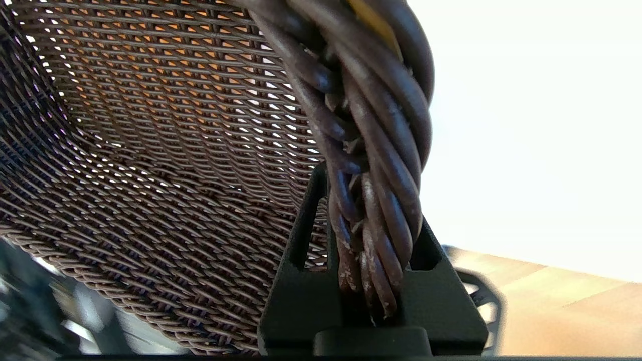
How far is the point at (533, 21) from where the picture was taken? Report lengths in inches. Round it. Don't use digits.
thirteen inches
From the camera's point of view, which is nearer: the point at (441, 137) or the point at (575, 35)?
the point at (575, 35)
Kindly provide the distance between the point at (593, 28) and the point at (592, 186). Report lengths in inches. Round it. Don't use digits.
seven inches
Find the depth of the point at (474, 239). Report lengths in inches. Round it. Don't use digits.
seventeen inches
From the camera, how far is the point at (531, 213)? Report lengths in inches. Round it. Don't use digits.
sixteen inches
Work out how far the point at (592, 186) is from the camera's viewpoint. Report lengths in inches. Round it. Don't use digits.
fourteen inches
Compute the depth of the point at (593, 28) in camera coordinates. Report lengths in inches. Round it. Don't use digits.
thirteen inches
